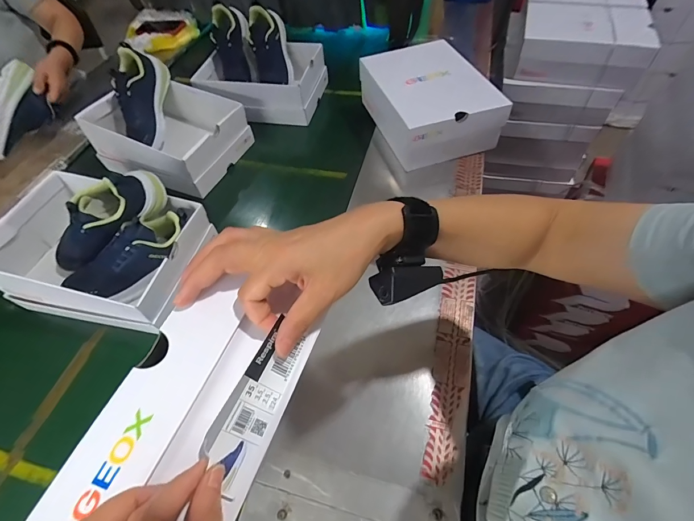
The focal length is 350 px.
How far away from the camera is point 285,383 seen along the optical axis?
276 millimetres

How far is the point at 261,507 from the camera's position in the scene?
45.2 cm

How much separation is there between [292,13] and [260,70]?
0.438 m

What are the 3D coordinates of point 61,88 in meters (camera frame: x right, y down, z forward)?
(-0.765, -0.462, 0.931)

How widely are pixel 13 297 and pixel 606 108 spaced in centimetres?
153.7

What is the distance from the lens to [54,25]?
1.025 metres

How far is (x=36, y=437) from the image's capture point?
55.9cm

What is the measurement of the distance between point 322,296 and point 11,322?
1.157 m

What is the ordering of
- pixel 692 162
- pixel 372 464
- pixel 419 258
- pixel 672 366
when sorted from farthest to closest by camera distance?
pixel 692 162
pixel 372 464
pixel 419 258
pixel 672 366

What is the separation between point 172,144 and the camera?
3.100ft

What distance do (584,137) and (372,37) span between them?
82.5 cm

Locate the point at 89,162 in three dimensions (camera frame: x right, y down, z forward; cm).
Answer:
(-66.9, -25.3, 90.0)

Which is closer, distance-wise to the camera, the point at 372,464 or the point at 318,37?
the point at 372,464

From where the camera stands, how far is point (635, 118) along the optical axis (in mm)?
2057

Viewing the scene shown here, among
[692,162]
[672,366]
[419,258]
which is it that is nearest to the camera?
[672,366]

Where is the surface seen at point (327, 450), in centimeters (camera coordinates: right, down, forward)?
(-2.7, 26.2, 47.8)

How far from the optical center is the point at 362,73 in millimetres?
931

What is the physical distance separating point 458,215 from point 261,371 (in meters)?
0.218

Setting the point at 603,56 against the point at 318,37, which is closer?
the point at 603,56

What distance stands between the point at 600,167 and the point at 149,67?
1.202m

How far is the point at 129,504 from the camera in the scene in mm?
204

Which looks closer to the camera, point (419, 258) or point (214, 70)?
point (419, 258)

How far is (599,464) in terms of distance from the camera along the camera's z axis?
0.730 ft
